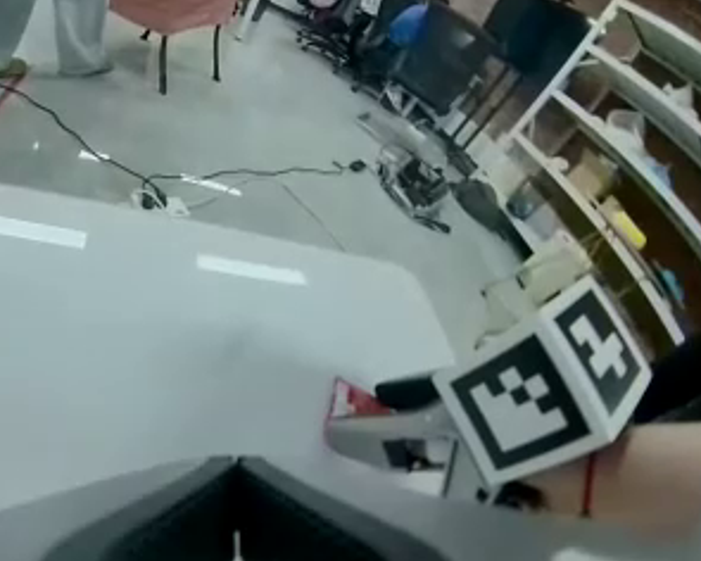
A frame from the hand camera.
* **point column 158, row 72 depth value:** 140cm
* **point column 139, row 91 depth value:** 121cm
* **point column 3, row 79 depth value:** 79cm
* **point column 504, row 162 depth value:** 294cm
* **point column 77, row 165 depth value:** 78cm
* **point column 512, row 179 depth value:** 286cm
